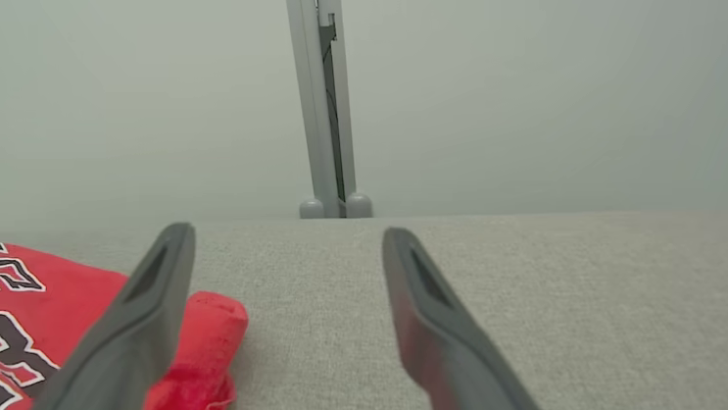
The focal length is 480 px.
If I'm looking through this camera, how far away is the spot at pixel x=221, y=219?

73.9 cm

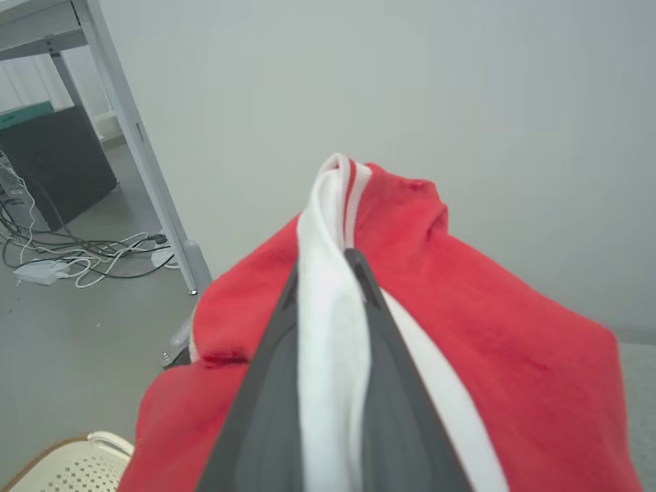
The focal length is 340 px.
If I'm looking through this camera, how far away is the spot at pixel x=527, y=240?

48.7 cm

